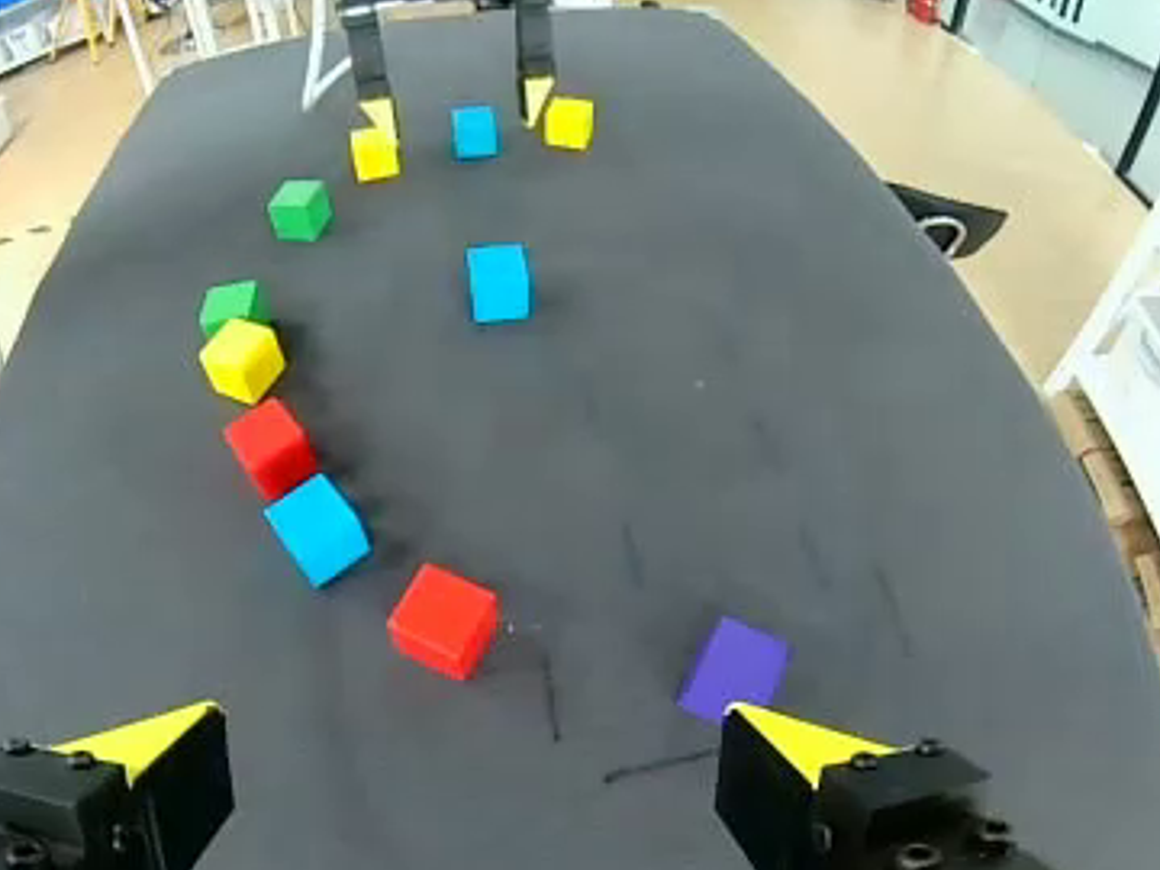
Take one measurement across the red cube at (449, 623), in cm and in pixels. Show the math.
Physical span ≈ 3.6 cm
Edge pixels: (401, 600), (488, 643)
Span in the image = √((488 - 401)² + (643 - 600)²) = 97 px
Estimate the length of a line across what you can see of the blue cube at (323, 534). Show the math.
Physical span ≈ 3.9 cm
Edge pixels: (293, 490), (345, 567)
Span in the image = √((345 - 293)² + (567 - 490)²) = 93 px
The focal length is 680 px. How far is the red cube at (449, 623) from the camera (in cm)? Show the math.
Distance = focal length · physical span / span in the image = 680 · 3.6 / 97 = 25.2 cm
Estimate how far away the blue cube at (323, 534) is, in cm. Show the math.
Distance = focal length · physical span / span in the image = 680 · 3.9 / 93 = 28.5 cm
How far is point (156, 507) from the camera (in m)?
0.31
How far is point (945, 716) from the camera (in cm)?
23.7
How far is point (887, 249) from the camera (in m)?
0.41
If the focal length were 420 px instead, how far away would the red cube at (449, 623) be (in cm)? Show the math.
Distance = focal length · physical span / span in the image = 420 · 3.6 / 97 = 15.6 cm
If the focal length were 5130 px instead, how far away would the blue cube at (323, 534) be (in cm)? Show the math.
Distance = focal length · physical span / span in the image = 5130 · 3.9 / 93 = 215.1 cm
